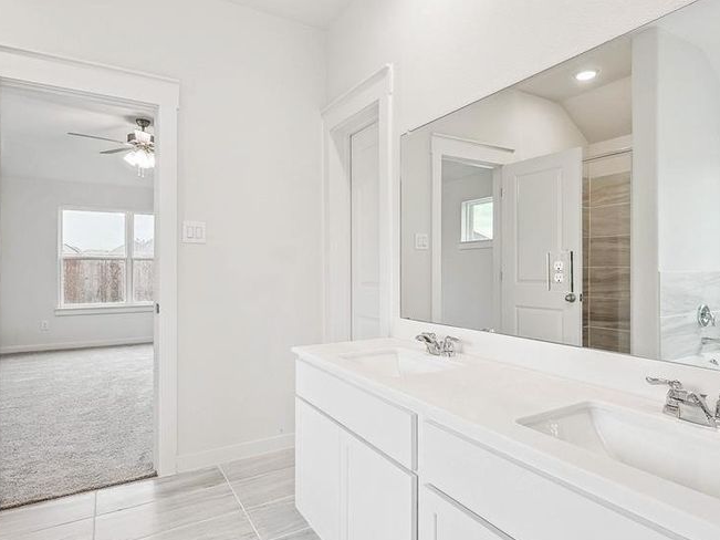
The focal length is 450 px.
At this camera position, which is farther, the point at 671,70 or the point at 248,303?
the point at 248,303

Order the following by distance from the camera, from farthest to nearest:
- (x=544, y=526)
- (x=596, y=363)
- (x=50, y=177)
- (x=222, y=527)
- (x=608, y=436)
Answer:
(x=50, y=177) > (x=222, y=527) > (x=596, y=363) > (x=608, y=436) > (x=544, y=526)

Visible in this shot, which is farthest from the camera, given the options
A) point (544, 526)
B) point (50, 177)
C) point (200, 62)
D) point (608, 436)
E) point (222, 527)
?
point (50, 177)

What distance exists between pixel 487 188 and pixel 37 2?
2315 millimetres

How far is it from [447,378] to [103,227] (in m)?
6.81

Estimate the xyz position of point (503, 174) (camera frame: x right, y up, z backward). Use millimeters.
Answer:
(537, 354, -1654)

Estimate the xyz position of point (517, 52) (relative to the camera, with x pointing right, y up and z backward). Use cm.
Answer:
(56, 76, -157)

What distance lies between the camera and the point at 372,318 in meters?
2.74

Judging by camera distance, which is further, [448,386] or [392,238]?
[392,238]

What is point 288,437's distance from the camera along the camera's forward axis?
2.86 meters

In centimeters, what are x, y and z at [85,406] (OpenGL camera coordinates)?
(-226, -114, -378)

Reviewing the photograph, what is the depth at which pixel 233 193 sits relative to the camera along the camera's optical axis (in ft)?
8.92

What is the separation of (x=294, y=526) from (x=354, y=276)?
1.48 m

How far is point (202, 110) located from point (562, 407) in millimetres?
2441

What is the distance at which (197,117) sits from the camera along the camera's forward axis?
2620 millimetres

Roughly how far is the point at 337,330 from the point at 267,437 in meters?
0.79

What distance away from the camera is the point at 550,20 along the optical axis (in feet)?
4.76

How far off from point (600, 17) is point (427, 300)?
122cm

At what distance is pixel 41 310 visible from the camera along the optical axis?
6.36 m

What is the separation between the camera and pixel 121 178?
6551mm

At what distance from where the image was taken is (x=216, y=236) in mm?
2663

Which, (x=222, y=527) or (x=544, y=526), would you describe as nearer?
(x=544, y=526)

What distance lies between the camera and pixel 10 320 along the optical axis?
20.2ft
